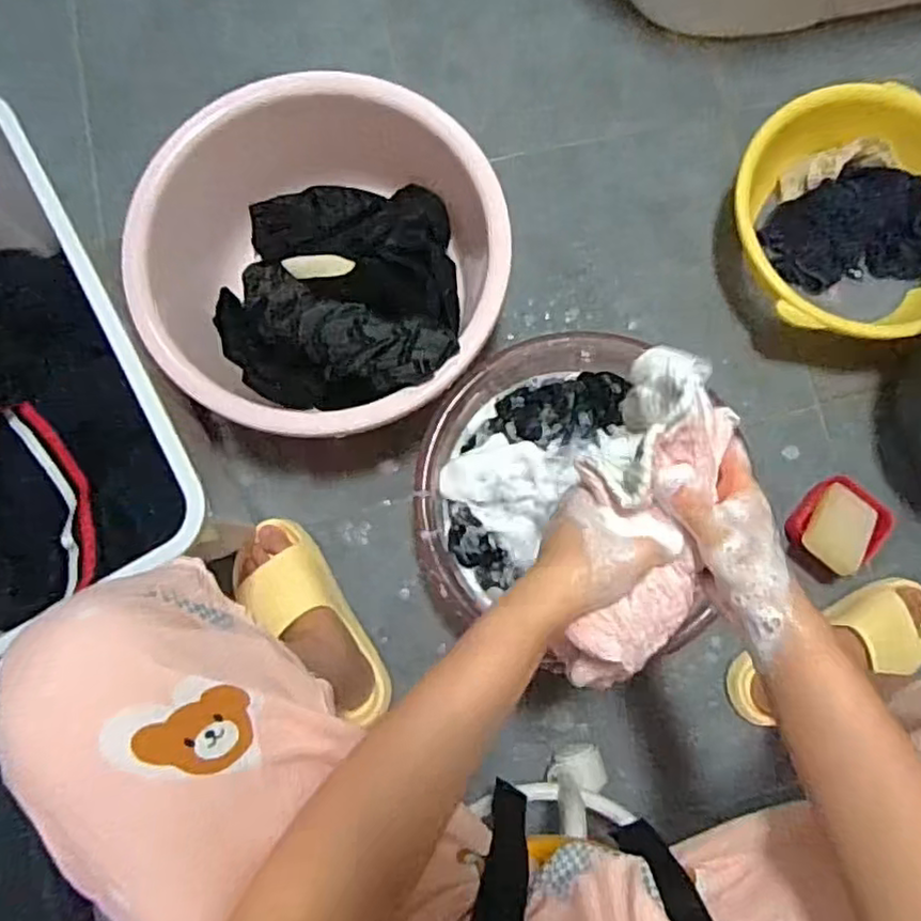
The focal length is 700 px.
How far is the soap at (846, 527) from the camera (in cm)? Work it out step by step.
Edges: (802, 498), (875, 554)
Physical size ≈ 10.7 cm
Size in pixels = √((875 - 802)² + (554 - 498)²) = 92 px
Distance = focal length · physical size / size in pixels = 700 · 10.7 / 92 = 81.4 cm
